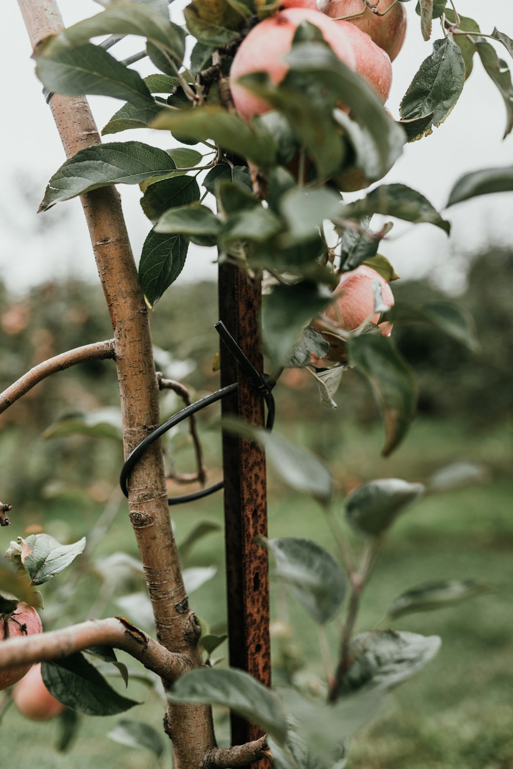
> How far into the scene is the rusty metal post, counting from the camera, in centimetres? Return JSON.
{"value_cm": 58.2}
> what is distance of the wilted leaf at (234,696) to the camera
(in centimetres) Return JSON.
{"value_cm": 41.2}
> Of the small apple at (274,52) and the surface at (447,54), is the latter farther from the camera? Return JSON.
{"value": true}
